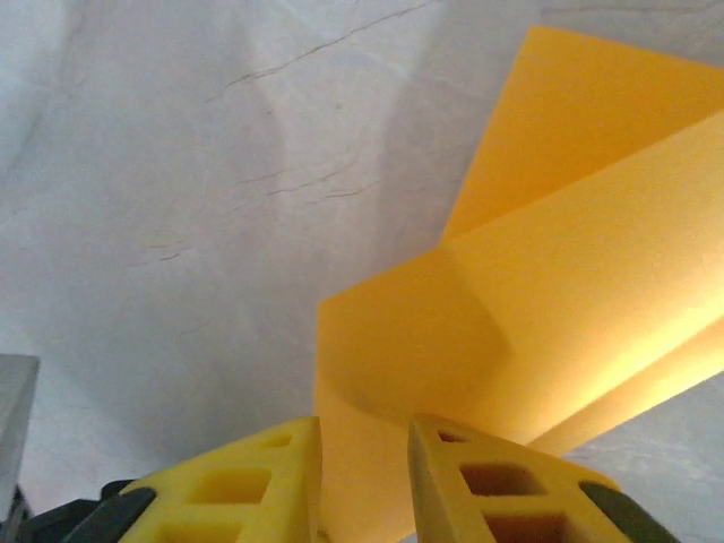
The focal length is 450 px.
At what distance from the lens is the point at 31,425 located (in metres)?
0.234

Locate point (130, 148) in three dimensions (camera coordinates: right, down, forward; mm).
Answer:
(-76, -42, 148)

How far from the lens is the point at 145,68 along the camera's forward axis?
0.137 metres

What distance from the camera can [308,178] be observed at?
0.397 ft

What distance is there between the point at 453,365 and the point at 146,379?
0.143m

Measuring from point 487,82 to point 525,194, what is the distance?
1.03 inches

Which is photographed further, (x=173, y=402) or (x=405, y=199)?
(x=173, y=402)

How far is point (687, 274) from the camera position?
6.9 centimetres

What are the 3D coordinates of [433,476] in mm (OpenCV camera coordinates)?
(11, 30, 65)

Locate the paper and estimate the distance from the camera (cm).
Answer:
(566,260), 7.2 cm

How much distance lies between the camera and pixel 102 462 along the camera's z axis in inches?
8.27

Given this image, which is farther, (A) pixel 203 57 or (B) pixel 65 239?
(B) pixel 65 239

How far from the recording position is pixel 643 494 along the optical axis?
0.103m

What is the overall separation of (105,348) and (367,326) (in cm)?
14.9

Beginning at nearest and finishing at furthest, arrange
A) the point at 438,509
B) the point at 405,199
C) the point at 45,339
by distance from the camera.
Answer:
1. the point at 438,509
2. the point at 405,199
3. the point at 45,339

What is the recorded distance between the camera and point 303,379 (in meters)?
0.140

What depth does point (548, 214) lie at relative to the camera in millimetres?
72
